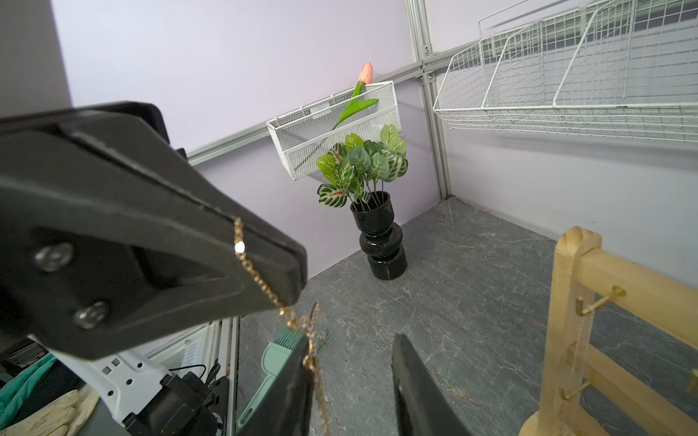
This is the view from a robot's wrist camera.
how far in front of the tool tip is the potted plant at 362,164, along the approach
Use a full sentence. Along where the gripper points, the separation between its tips and the potted plant at 362,164 is 42.0 centimeters.
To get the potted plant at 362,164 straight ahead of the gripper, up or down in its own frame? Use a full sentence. For pointing at the potted plant at 362,164, the required vertical shift in the end effector's frame is down.
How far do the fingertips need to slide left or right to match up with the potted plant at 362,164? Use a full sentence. The sideways correction needed to align the end effector with the potted plant at 362,164 is 1.9 centimeters to the right.
